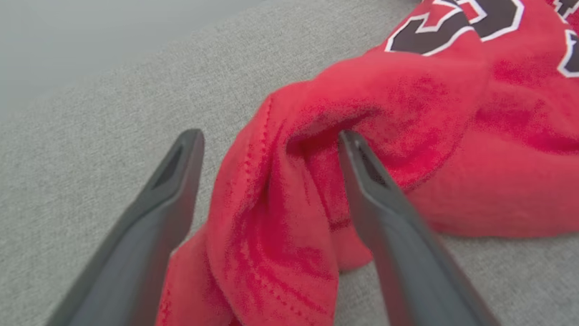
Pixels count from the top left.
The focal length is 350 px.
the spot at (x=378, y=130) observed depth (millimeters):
106
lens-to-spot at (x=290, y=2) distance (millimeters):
283
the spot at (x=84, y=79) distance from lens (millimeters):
268
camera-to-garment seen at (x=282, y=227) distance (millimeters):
103
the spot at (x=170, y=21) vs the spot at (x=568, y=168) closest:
spot at (x=568, y=168)
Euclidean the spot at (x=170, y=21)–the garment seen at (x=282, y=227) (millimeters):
528
